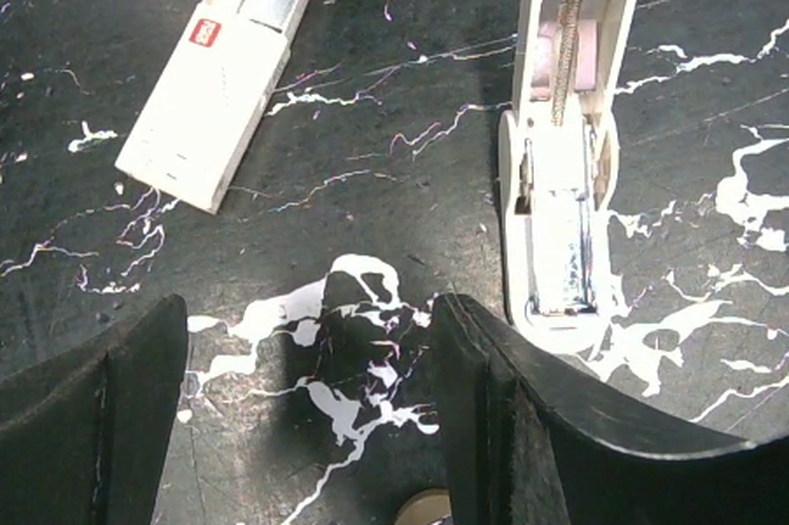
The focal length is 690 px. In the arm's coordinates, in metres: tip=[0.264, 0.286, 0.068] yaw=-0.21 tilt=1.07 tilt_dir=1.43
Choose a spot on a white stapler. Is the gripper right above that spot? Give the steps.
White stapler: at (565, 135)
Where the gripper would land: (336, 319)
Error right in the image ≈ 0.064 m
Error up in the image ≈ 0.046 m
Image right, in the arm's axes = (cos(yaw), sin(yaw)) = (cos(-0.21), sin(-0.21)) = (0.978, -0.208)
Image up, in the arm's axes = (-sin(yaw), cos(yaw)) = (0.208, 0.978)
Move = error right × image right + error up × image up = 0.064 × (0.978, -0.208) + 0.046 × (0.208, 0.978) = (0.072, 0.032) m
New position = tip + move = (0.264, 0.286) + (0.072, 0.032) = (0.336, 0.318) m
Length of the move = √(0.072² + 0.032²) = 0.079 m
Lined up (within 0.02 m)? 0.079 ≥ 0.02, so no
